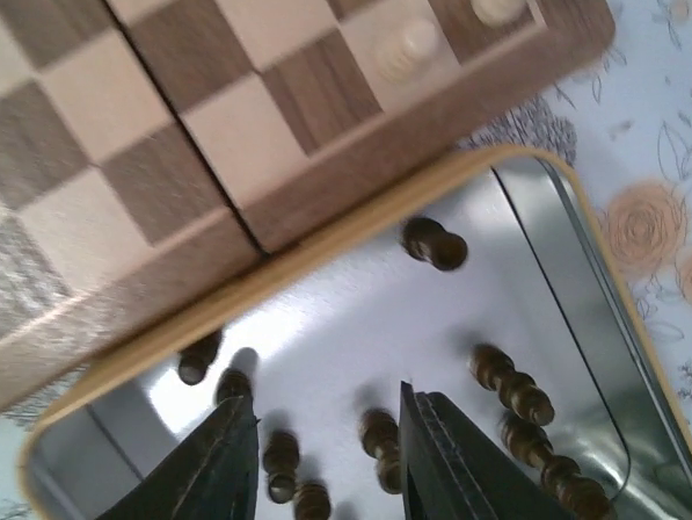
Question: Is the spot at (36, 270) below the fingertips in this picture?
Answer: no

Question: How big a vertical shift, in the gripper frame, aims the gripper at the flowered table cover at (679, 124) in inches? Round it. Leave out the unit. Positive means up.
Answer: 1

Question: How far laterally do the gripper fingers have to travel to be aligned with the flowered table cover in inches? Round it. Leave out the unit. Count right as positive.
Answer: 6

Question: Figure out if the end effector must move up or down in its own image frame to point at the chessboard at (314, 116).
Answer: up

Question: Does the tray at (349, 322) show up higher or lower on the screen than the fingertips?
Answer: higher

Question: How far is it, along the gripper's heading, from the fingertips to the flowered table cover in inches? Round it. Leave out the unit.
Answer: 5

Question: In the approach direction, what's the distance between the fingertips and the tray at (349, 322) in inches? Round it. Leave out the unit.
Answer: 4

